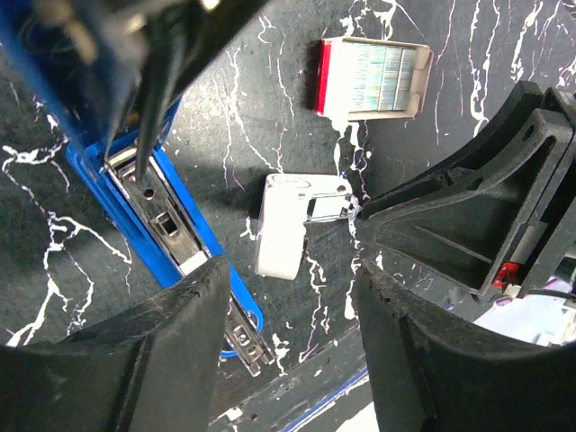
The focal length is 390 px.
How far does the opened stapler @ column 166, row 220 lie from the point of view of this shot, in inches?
6.1 in
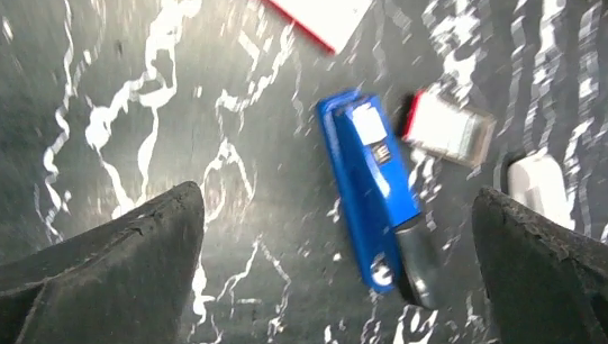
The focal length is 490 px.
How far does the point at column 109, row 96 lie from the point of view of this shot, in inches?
10.7 in
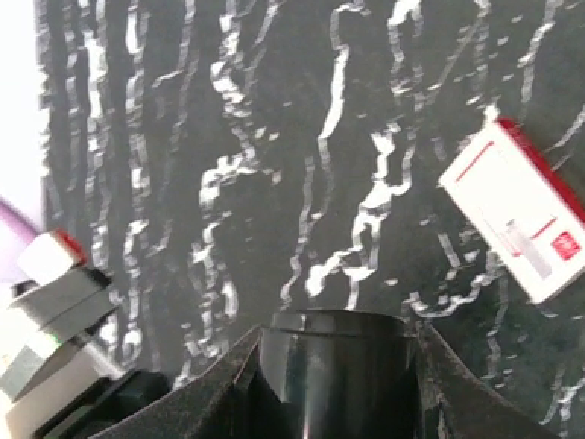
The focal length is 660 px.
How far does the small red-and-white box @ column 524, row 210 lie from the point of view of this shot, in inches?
10.1 in
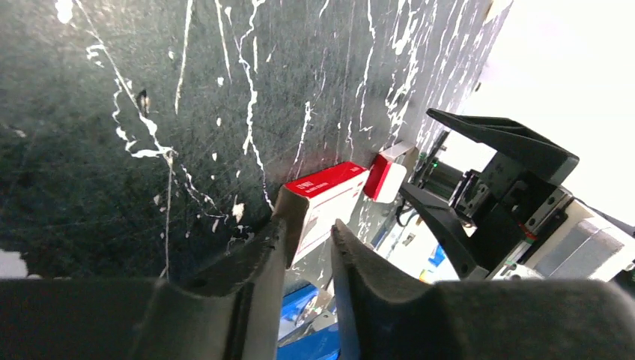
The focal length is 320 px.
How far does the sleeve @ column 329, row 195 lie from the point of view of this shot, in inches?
6.0 in
